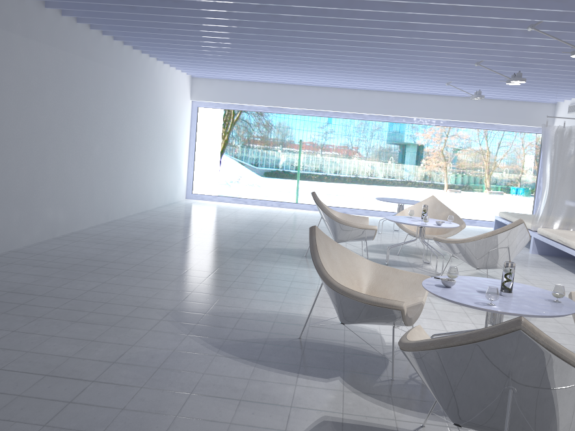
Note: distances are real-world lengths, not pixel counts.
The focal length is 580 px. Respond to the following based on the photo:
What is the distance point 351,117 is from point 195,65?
11.0ft

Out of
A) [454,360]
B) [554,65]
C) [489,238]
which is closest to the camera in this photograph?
[454,360]

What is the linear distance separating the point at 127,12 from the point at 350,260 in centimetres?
365

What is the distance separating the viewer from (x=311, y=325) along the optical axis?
13.5ft

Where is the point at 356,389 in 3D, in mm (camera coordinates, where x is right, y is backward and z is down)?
(367, -3077, 924)

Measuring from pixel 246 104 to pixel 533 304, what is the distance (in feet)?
30.0

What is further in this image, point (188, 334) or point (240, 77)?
point (240, 77)

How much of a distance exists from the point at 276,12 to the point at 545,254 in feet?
17.8

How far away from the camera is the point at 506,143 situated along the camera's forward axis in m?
12.7

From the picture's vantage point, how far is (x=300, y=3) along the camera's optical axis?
4927 millimetres

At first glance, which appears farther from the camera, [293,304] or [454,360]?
[293,304]

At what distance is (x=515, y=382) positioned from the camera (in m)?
2.02

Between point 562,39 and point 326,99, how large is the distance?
6122 millimetres

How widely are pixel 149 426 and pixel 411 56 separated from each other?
5.95 metres

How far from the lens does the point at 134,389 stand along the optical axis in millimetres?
2853

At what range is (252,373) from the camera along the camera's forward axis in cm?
318

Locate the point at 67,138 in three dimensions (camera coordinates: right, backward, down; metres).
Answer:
(-2.54, -6.62, -0.89)

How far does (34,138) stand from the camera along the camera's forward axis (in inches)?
233

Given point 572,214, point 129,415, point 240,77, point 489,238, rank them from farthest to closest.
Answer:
point 240,77
point 572,214
point 489,238
point 129,415

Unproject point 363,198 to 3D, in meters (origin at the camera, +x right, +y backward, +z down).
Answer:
(1.72, -13.12, -0.39)

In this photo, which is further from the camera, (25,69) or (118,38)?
(118,38)

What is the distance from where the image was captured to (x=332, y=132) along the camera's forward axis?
513 inches

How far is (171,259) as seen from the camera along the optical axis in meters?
5.91
